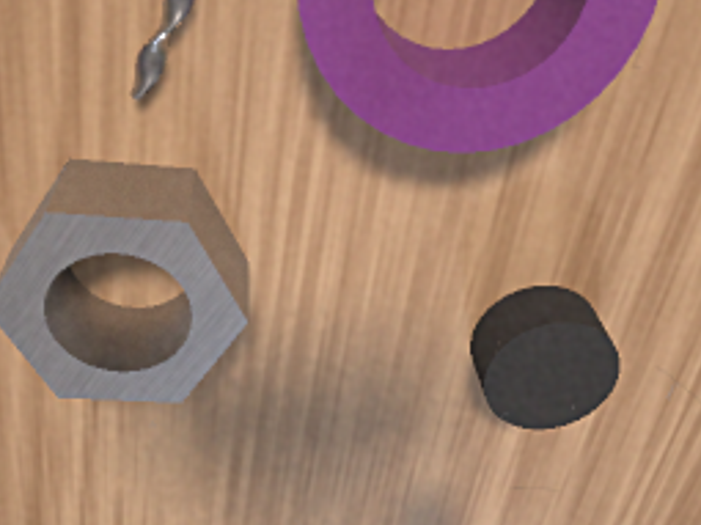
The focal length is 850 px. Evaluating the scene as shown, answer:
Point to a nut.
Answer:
[103,331]

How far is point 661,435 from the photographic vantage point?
7.96 inches

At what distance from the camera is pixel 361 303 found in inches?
6.86

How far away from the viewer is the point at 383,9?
143mm

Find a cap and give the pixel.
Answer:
[542, 358]

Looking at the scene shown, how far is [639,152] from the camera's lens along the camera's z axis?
16.2cm

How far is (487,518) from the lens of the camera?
21.2 cm
